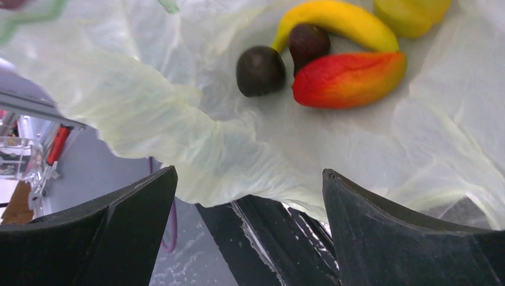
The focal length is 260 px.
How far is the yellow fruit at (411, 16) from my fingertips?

Roughly 0.22 m

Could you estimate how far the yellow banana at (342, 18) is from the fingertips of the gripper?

Roughly 0.22 m

